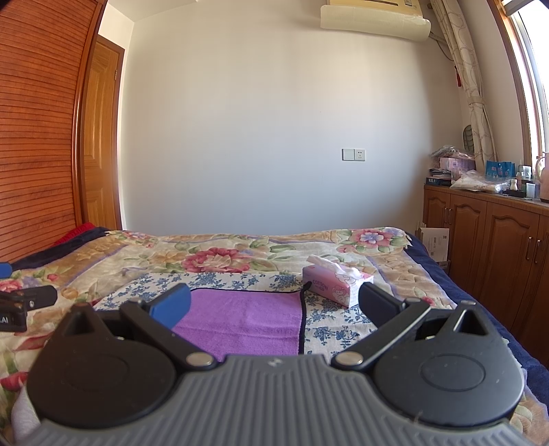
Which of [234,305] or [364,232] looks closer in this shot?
[234,305]

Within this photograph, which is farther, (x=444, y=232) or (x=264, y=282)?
(x=444, y=232)

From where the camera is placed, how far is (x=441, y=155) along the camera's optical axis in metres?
1.558

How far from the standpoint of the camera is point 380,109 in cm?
166.5

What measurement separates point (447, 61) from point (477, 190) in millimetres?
1339

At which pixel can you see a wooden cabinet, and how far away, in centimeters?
(487, 247), 96.8 centimeters

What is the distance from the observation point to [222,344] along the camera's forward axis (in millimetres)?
397

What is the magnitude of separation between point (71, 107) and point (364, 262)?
1437 mm

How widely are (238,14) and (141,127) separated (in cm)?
127.2

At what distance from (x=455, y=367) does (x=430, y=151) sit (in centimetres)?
210.4

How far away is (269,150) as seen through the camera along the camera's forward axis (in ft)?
5.926

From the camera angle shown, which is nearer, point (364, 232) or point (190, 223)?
point (364, 232)

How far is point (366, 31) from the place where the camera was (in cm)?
147.9

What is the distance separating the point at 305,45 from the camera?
1.602 meters

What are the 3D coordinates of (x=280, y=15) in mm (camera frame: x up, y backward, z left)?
(1709, -1552, -42)

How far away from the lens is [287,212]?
188.2 centimetres

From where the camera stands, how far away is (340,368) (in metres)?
0.053

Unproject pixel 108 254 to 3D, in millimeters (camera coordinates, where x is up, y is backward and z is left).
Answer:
(-118, -844, 662)
